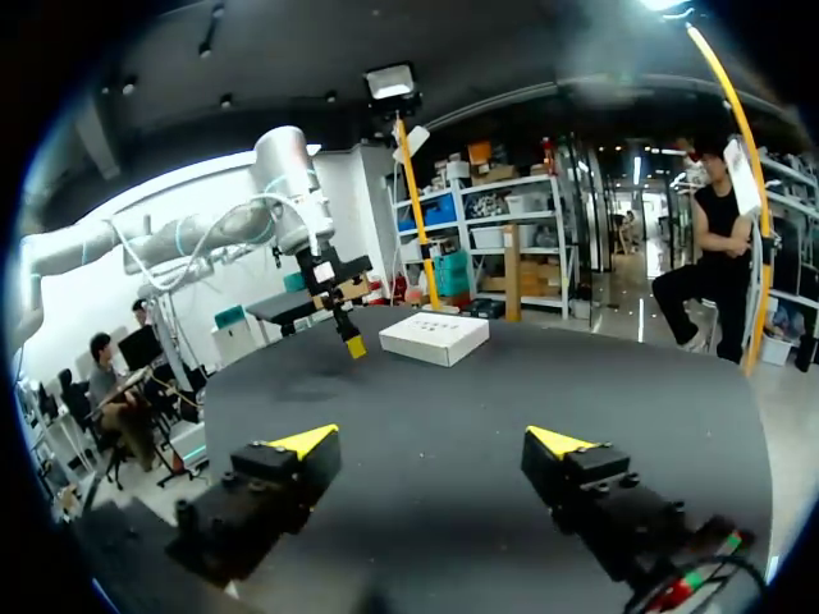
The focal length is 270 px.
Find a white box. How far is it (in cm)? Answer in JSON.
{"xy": [430, 338], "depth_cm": 52.5}
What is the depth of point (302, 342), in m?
0.793
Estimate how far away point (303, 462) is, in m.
0.074
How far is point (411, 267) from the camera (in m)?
3.942
